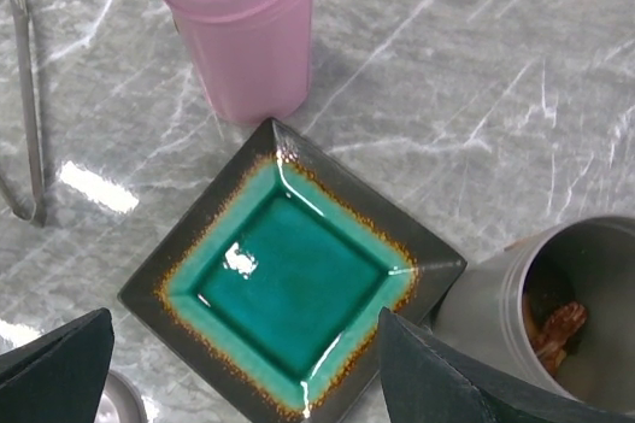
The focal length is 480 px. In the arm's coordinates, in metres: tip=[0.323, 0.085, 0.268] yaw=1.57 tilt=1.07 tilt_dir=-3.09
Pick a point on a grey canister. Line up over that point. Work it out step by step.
Grey canister: pixel (478, 319)
Where the gripper would land: (284, 343)
Gap right in the image ~ 0.126 m
Gap up in the image ~ 0.011 m
Image right, in the arm's axes = (cos(yaw), sin(yaw)) = (cos(1.57), sin(1.57)) = (0.001, 1.000)
Image up, in the arm's axes = (-sin(yaw), cos(yaw)) = (-1.000, 0.001)
Move = gap right * image right + gap up * image up = 0.126 * (0.001, 1.000) + 0.011 * (-1.000, 0.001) = (-0.011, 0.126) m
Target = tip + move = (0.323, 0.085) + (-0.011, 0.126) = (0.312, 0.211) m
Length of the move = sqrt((-0.011)**2 + 0.126**2) = 0.126 m
Lined up before the move (within 0.02 m)? 0.126 >= 0.02, so no
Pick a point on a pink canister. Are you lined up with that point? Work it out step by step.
Pink canister: pixel (242, 24)
Where the gripper would land: (284, 343)
Gap right in the image ~ -0.017 m
Gap up in the image ~ 0.197 m
Image right, in the arm's axes = (cos(yaw), sin(yaw)) = (cos(1.57), sin(1.57)) = (0.001, 1.000)
Image up, in the arm's axes = (-sin(yaw), cos(yaw)) = (-1.000, 0.001)
Move = gap right * image right + gap up * image up = -0.017 * (0.001, 1.000) + 0.197 * (-1.000, 0.001) = (-0.197, -0.017) m
Target = tip + move = (0.323, 0.085) + (-0.197, -0.017) = (0.126, 0.068) m
Length of the move = sqrt((-0.197)**2 + (-0.017)**2) = 0.198 m
Lined up (within 0.02 m)? 0.198 >= 0.02, so no
